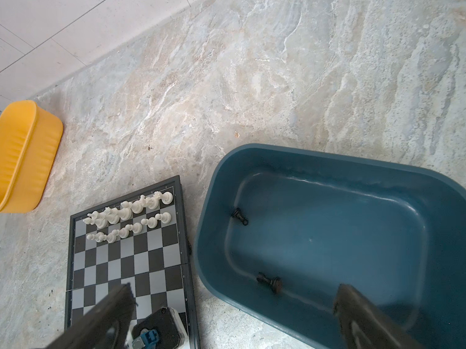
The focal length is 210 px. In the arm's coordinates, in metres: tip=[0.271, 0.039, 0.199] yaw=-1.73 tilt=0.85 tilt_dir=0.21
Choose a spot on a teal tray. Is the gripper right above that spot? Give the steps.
Teal tray: at (316, 160)
Going straight down, the gripper lands at: (286, 265)
Gap right in the picture ≈ 0.047 m
Gap up in the picture ≈ 0.106 m
Picture right, in the arm's axes = (cos(yaw), sin(yaw)) = (cos(-1.73), sin(-1.73)) = (-0.159, -0.987)
Picture up, in the arm's axes = (-sin(yaw), cos(yaw)) = (0.987, -0.159)
Move = gap right × picture right + gap up × picture up = 0.047 × (-0.159, -0.987) + 0.106 × (0.987, -0.159) = (0.097, -0.063) m
Goal = tip + move = (0.271, 0.039) + (0.097, -0.063) = (0.368, -0.024) m
Length of the move = √(0.097² + (-0.063)²) = 0.116 m
Lined up (within 0.02 m)? 0.116 ≥ 0.02, so no
